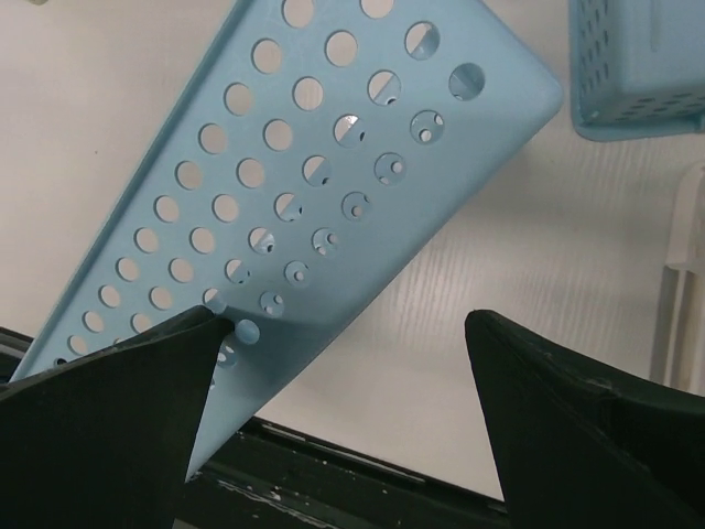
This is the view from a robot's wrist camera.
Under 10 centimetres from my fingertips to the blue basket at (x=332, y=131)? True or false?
true

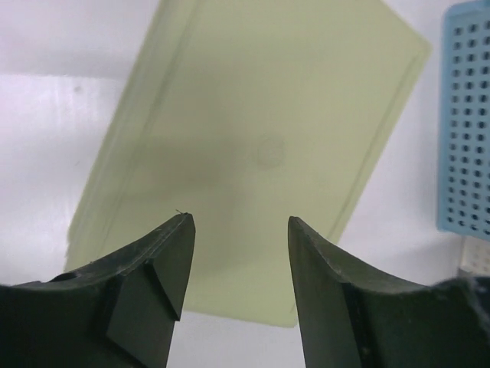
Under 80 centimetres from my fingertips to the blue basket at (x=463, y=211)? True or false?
true

